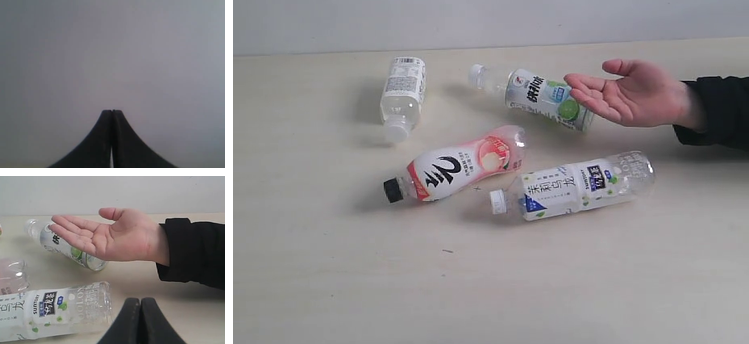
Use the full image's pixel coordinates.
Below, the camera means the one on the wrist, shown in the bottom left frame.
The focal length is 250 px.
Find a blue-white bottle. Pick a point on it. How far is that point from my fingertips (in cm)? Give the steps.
Where the fingertips would meet: pixel (137, 313), depth ≈ 12.0 cm
Blue-white bottle: pixel (38, 309), depth ≈ 31.5 cm
Forward = object depth - fingertip depth = 31.5 - 12.0 = 19.5 cm
Right of the fingertips ≈ -12.5 cm
Down from the fingertips ≈ 4.7 cm
Straight-line distance = √(forward² + right² + down²) = √(19.5² + (-12.5)² + 4.7²) = 23.6 cm
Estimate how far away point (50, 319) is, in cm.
31.4
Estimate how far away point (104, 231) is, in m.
0.342
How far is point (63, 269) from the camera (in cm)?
48.6
